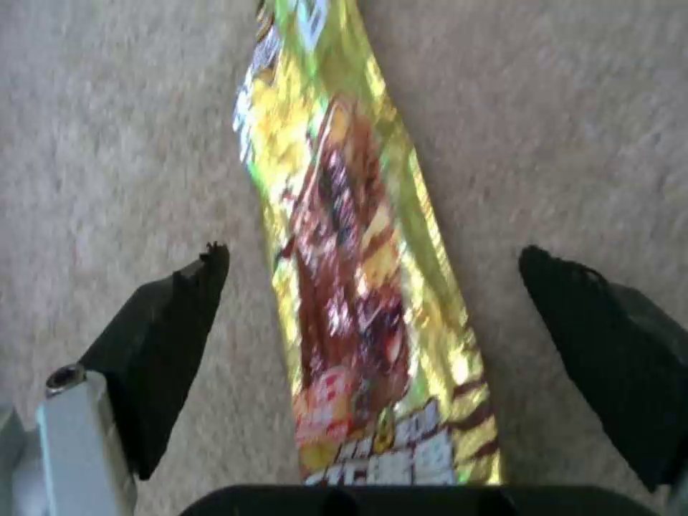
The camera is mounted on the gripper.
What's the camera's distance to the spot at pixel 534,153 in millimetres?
About 111 mm.
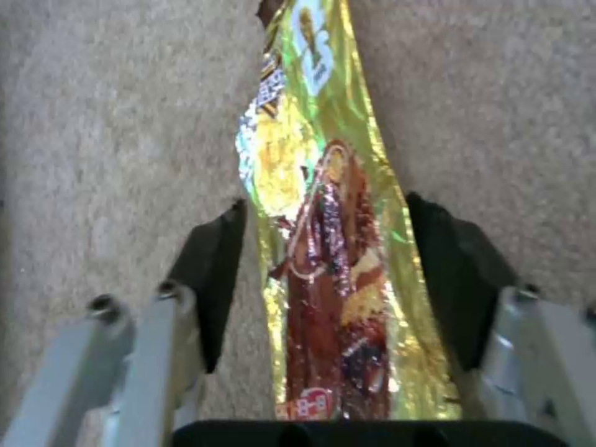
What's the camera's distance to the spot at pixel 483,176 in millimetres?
About 110 mm.
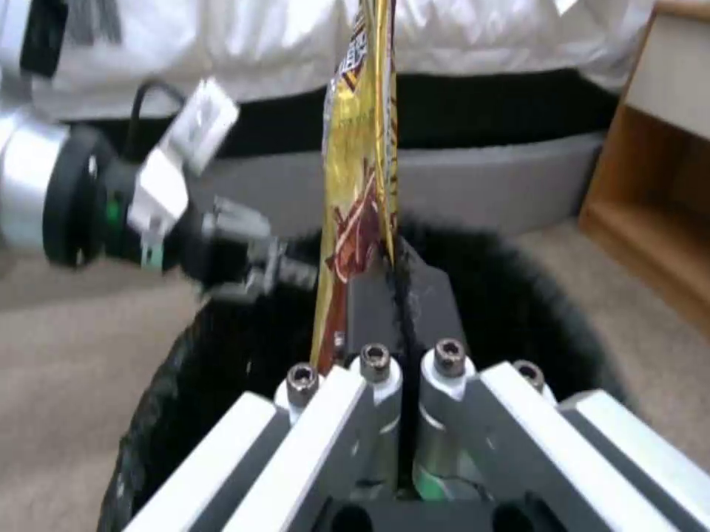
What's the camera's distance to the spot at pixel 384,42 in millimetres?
About 124 mm.
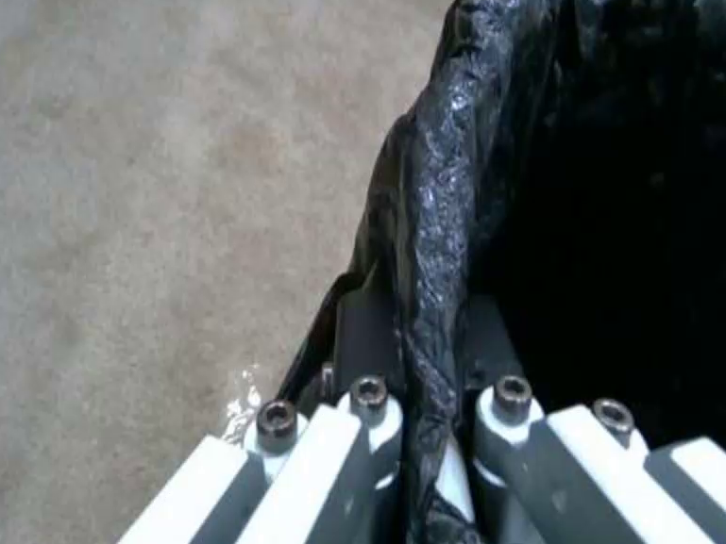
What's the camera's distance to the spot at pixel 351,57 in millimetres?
About 892 mm.
